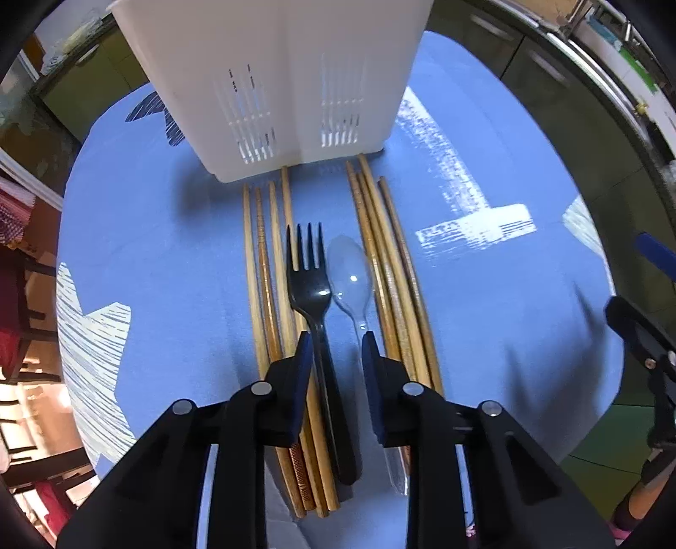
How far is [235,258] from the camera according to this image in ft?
0.532

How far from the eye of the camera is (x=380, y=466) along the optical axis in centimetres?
13.3

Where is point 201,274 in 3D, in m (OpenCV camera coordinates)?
(-0.091, -0.001, 0.159)

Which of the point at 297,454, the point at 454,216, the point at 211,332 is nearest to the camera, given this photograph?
the point at 297,454

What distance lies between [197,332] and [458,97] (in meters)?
0.329

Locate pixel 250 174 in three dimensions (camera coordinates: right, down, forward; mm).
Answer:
(-62, -74, 172)

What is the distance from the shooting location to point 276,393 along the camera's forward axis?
0.250 feet

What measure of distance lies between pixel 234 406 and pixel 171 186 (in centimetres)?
19.0

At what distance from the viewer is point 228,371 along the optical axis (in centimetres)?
14.5

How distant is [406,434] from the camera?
0.064 meters

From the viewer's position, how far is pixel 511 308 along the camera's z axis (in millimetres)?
159

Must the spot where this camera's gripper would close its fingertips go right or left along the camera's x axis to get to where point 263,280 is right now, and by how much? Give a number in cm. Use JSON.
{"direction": "left", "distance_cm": 4.5}

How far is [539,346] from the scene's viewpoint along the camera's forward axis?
153 millimetres

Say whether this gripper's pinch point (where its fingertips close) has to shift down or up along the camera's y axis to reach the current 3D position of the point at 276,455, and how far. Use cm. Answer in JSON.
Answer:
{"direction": "down", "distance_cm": 7.8}

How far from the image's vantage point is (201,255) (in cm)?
16.2

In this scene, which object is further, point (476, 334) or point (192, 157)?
point (192, 157)

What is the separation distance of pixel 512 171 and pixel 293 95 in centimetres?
20.4

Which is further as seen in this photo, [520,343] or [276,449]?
[520,343]

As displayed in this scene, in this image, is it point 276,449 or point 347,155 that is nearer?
point 276,449

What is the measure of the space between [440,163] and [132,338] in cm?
27.8

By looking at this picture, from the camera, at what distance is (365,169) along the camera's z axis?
17.7 centimetres

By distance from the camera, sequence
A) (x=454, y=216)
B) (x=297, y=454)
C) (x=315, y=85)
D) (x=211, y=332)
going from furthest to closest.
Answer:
1. (x=454, y=216)
2. (x=211, y=332)
3. (x=297, y=454)
4. (x=315, y=85)

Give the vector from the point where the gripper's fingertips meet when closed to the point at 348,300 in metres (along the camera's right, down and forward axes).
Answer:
(0.008, -0.020, 0.027)

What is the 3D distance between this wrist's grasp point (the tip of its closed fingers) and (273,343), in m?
0.041

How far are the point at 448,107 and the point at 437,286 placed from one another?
191 mm

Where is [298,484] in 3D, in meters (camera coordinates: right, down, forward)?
(-0.024, 0.132, 0.125)

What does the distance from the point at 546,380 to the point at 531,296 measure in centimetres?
7.2
